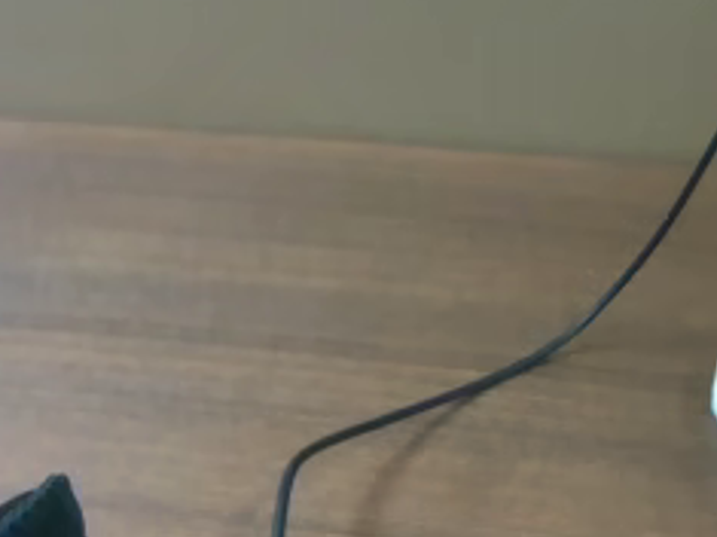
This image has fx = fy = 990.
[request] Please report how much more distance separates the camera from point <614, 50> than from point <309, 300>. A rough figure will do.
[reply] about 9 centimetres
[request] So which is further, point <602, 248> or point <437, 492>?
[reply] point <602, 248>
[request] Quick one: depth of point <639, 10>? A rough figure will do.
[reply] about 56 centimetres
[request] Depth to point <657, 209>, please. A rough figure will do.
[reply] about 54 centimetres
